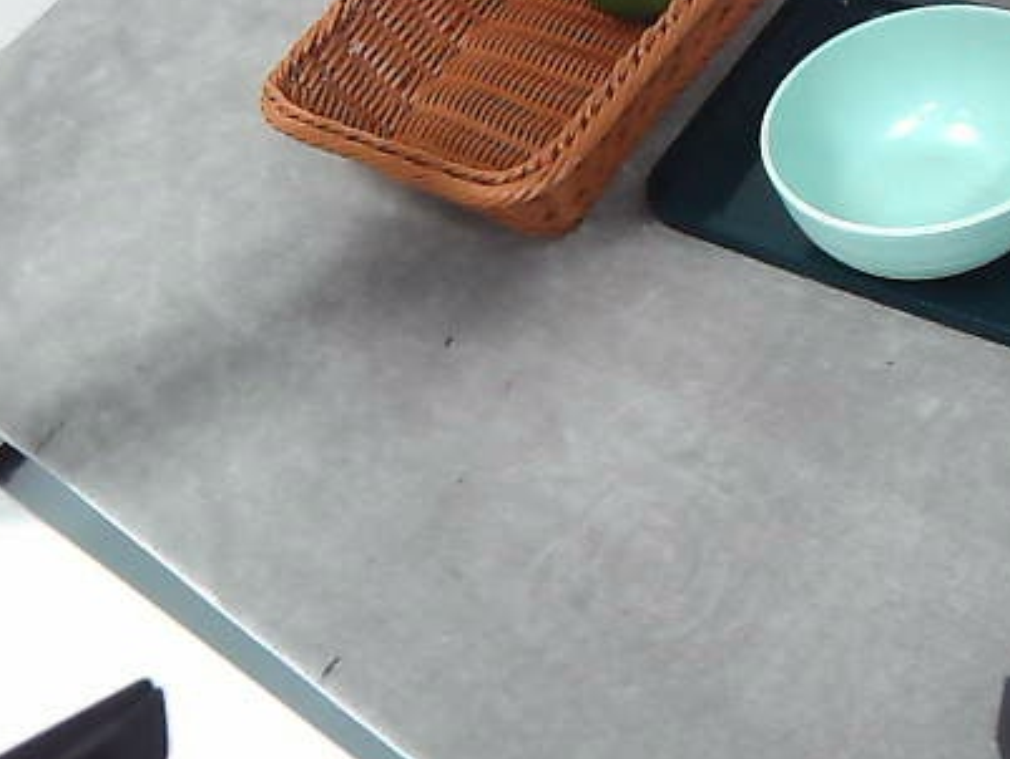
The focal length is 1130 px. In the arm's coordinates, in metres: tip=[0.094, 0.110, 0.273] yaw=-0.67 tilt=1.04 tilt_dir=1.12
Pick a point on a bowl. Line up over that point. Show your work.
Bowl: at (928, 134)
Going straight down, the gripper lands: below the image
Error right in the image ≈ 0.068 m
Error up in the image ≈ 0.339 m
Image right, in the arm's axes = (cos(yaw), sin(yaw)) = (cos(-0.67), sin(-0.67)) = (0.784, -0.621)
Image up, in the arm's axes = (-sin(yaw), cos(yaw)) = (0.621, 0.784)
Move = error right × image right + error up × image up = 0.068 × (0.784, -0.621) + 0.339 × (0.621, 0.784) = (0.264, 0.224) m
Target = tip + move = (0.094, 0.110) + (0.264, 0.224) = (0.358, 0.334) m
Length of the move = √(0.264² + 0.224²) = 0.346 m
Lined up to begin with (within 0.02 m)? 0.346 ≥ 0.02, so no
